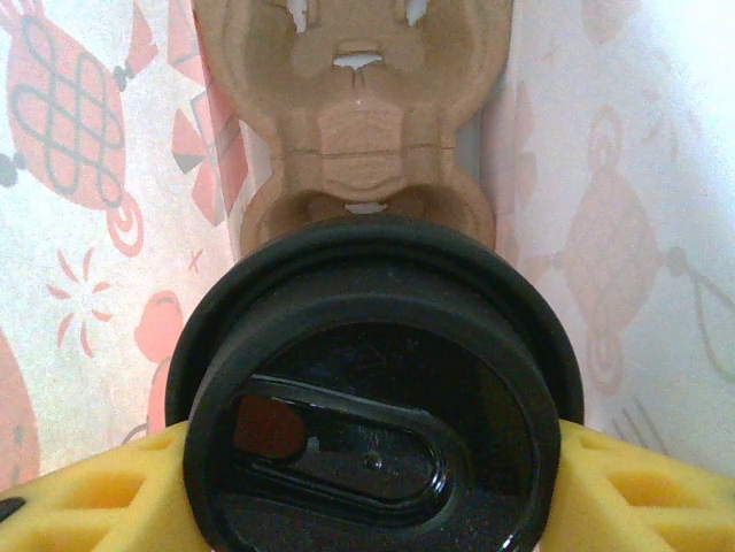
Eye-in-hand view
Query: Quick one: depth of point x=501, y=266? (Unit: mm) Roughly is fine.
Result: 85 mm
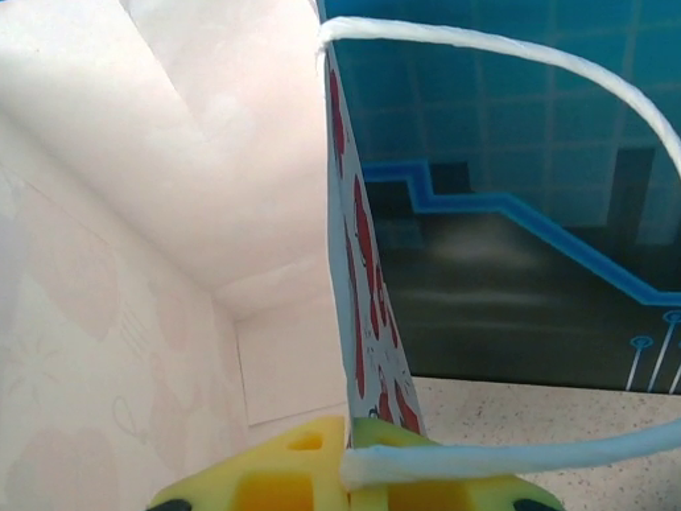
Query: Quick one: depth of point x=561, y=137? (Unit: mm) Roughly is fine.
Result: 310 mm
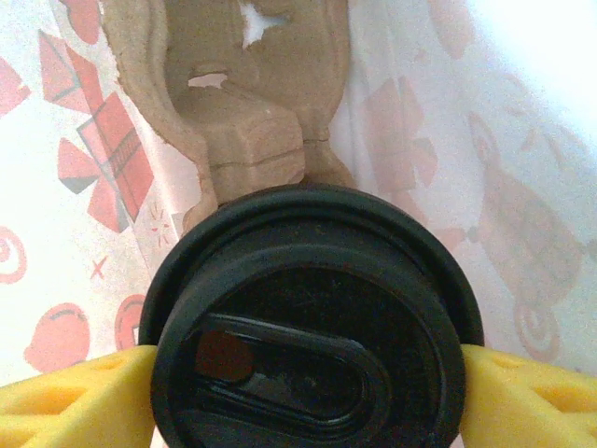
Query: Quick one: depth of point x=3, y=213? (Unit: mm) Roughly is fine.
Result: 107 mm
